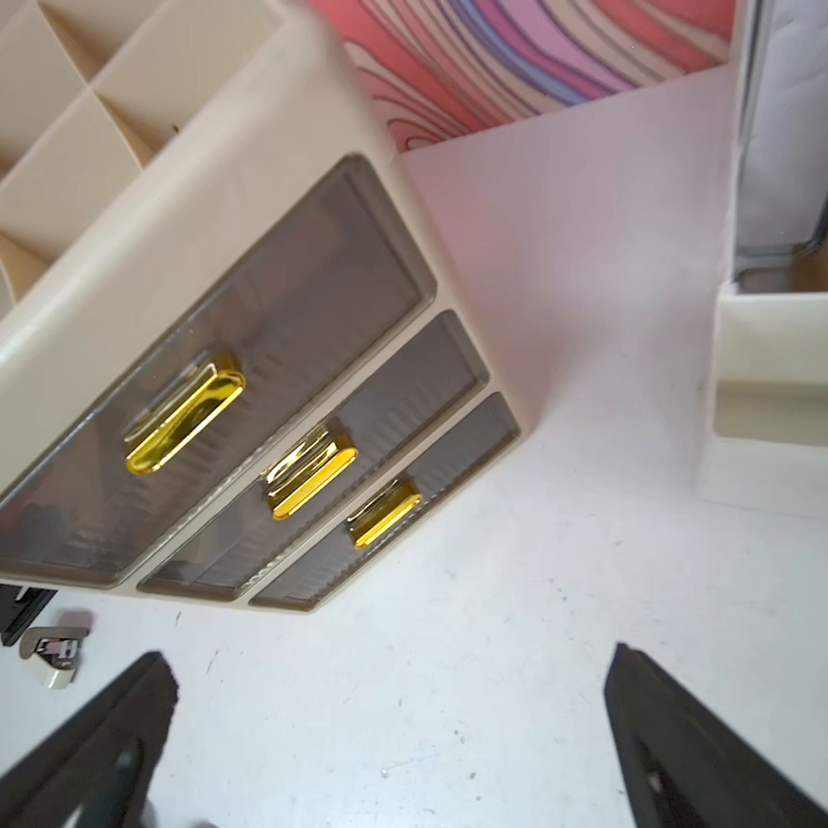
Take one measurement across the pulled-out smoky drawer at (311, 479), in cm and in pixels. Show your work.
Actual size: about 19.4 cm
Edge pixels: (179, 594), (470, 342)
Apparent size = sqrt((470 - 179)^2 + (594 - 342)^2) = 385 px
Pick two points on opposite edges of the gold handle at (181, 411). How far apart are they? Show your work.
Actual size: about 5.5 cm
Edge pixels: (126, 463), (236, 361)
Apparent size = sqrt((236 - 126)^2 + (463 - 361)^2) = 150 px
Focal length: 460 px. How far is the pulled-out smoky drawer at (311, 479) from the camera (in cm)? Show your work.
Distance from the camera = focal length * actual size / apparent size = 460 * 19.4 / 385 = 23.2 cm
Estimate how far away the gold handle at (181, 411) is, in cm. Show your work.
Distance from the camera = focal length * actual size / apparent size = 460 * 5.5 / 150 = 16.9 cm
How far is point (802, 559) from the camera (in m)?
0.238
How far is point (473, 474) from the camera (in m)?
0.319
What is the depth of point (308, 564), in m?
0.291
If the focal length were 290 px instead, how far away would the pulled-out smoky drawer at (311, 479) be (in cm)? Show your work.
Distance from the camera = focal length * actual size / apparent size = 290 * 19.4 / 385 = 14.6 cm
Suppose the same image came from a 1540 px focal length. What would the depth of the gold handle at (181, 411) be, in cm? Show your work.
Distance from the camera = focal length * actual size / apparent size = 1540 * 5.5 / 150 = 56.5 cm
